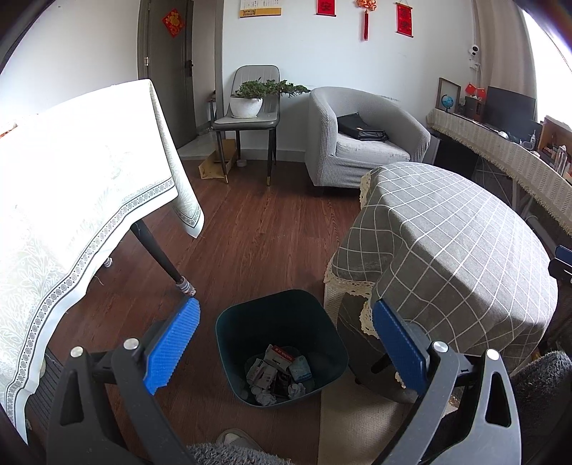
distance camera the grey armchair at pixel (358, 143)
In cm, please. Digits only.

111.2

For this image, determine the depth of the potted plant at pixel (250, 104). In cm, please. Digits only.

122.3

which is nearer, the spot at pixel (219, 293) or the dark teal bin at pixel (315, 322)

dark teal bin at pixel (315, 322)

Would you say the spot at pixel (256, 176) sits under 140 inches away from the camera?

Yes

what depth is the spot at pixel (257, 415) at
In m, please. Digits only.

0.466

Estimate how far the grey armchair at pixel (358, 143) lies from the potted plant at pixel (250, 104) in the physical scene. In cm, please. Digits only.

72.1

